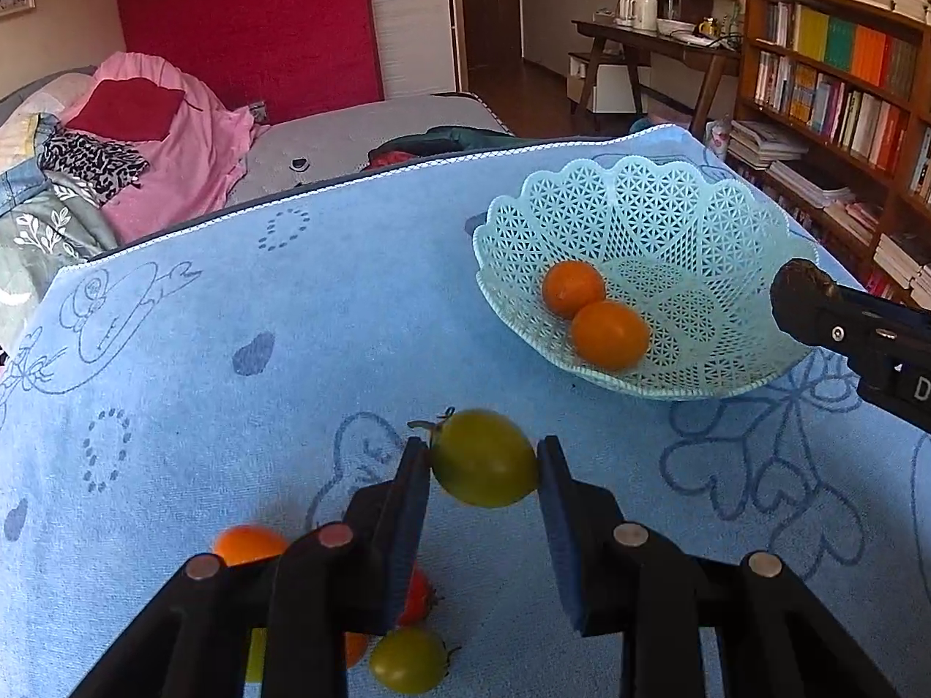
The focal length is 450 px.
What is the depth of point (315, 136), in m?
1.669
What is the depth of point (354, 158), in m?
1.416
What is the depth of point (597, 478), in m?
0.210
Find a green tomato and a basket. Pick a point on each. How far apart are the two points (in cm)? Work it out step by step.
Green tomato: pixel (483, 457), depth ≈ 11.6 cm
Basket: pixel (642, 216), depth ≈ 32.6 cm
Gap in the image plane ≈ 17.6 cm
Depth gap = 32.6 - 11.6 = 21.0 cm
Total distance = sqrt(gap in the image plane^2 + depth gap^2) = sqrt(17.6^2 + 21.0^2) = 27.4 cm
